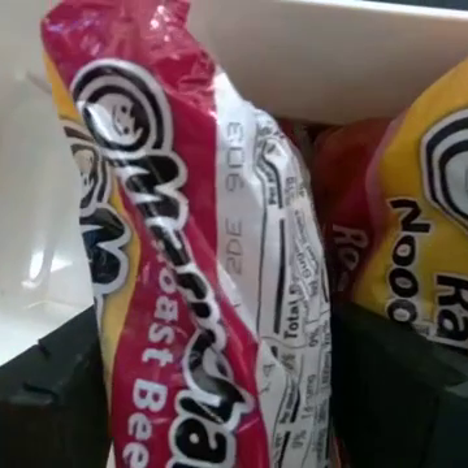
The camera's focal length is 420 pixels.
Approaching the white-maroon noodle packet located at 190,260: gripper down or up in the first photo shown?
up
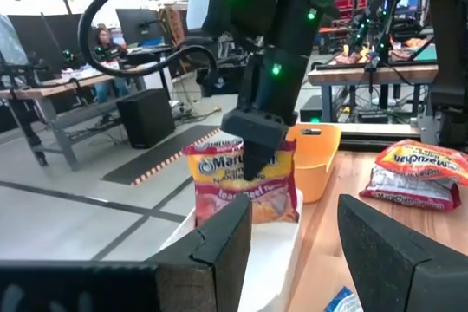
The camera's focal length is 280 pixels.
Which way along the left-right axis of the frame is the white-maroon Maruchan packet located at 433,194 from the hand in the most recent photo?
right
